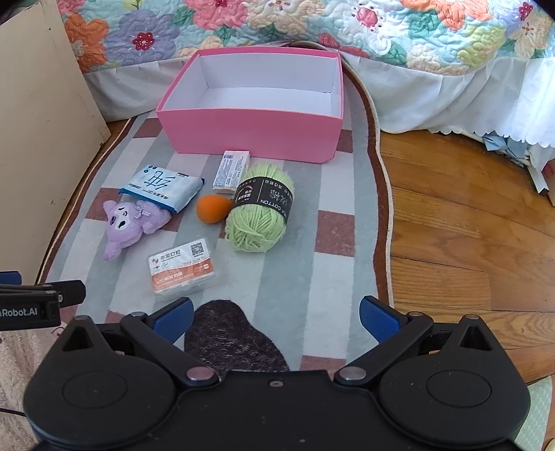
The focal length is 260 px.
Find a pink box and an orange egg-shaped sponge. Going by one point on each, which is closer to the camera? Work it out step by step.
Pink box: pixel (270, 102), depth ≈ 46.8 cm
Orange egg-shaped sponge: pixel (212, 207), depth ≈ 34.2 cm
Comparison: 34.2 < 46.8
Closer: orange egg-shaped sponge
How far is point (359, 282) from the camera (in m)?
0.323
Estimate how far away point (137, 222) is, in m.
0.337
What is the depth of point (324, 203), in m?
0.379
